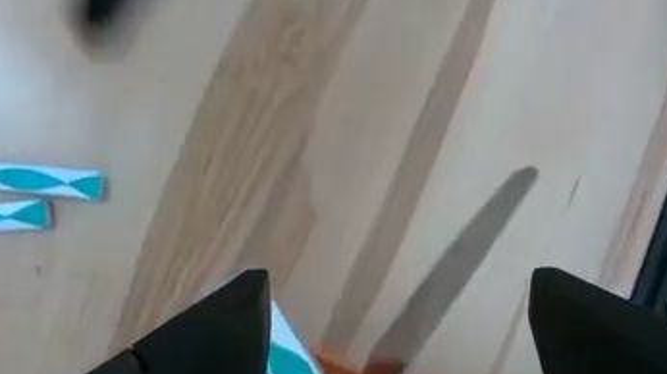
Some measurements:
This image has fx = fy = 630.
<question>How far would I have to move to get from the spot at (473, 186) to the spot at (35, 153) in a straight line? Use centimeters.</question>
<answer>18.8</answer>
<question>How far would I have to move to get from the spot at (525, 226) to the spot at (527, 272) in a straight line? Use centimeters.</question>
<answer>2.2</answer>
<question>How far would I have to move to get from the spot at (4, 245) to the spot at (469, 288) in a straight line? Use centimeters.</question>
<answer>19.7</answer>
